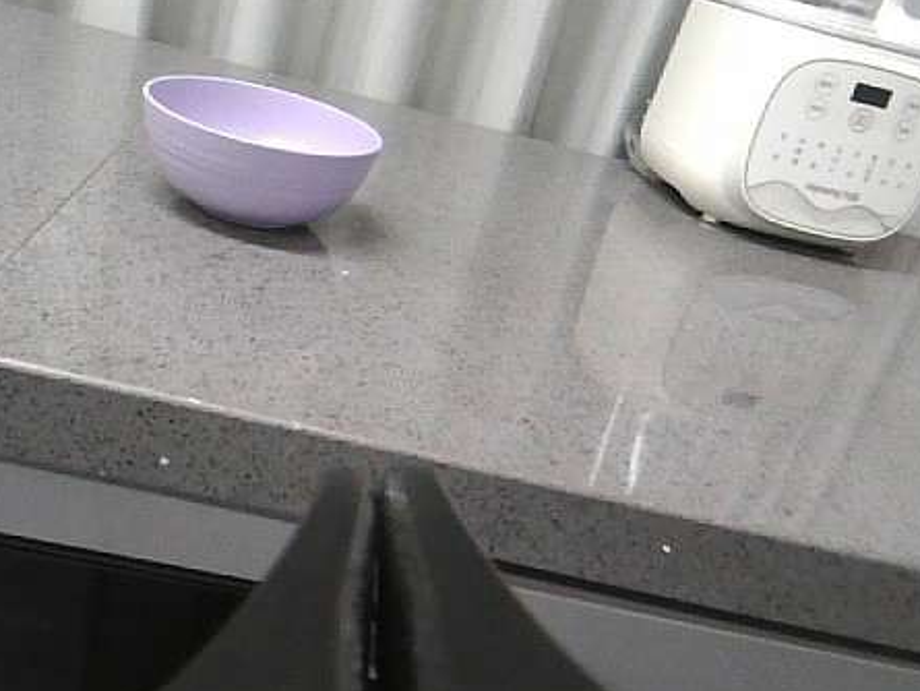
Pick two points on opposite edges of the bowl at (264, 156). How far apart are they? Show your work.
Actual size ≈ 12.0 cm
Endpoints: (146, 132), (365, 178)
Size in pixels = √((365 − 146)² + (178 − 132)²) = 224 px
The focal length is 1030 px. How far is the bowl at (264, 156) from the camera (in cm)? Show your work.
Depth = focal length × actual size / size in pixels = 1030 × 12.0 / 224 = 55.2 cm
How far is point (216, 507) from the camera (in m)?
0.423
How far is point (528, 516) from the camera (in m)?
0.412
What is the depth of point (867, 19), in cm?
83.2
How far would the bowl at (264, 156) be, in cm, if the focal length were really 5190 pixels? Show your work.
Depth = focal length × actual size / size in pixels = 5190 × 12.0 / 224 = 278.0 cm
